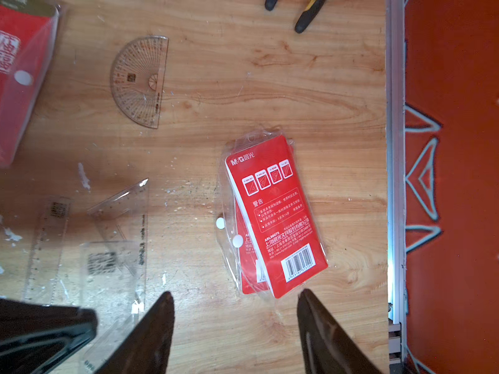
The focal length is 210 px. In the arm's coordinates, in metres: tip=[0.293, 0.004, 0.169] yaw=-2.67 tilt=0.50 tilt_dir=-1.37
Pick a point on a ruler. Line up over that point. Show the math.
Ruler: pixel (39, 285)
Going straight down, the gripper lands at: (219, 230)
Error right in the picture ≈ -0.191 m
Error up in the picture ≈ -0.051 m
Picture right, in the arm's axes = (cos(yaw), sin(yaw)) = (cos(-2.67), sin(-2.67)) = (-0.891, -0.454)
Picture up, in the arm's axes = (-sin(yaw), cos(yaw)) = (0.454, -0.891)
Move = error right × picture right + error up × picture up = -0.191 × (-0.891, -0.454) + (-0.051) × (0.454, -0.891) = (0.147, 0.132) m
New position = tip + move = (0.293, 0.004) + (0.147, 0.132) = (0.440, 0.136) m
Length of the move = √(0.147² + 0.132²) = 0.198 m
Lined up before the move (within 0.02 m)? 0.198 ≥ 0.02, so no
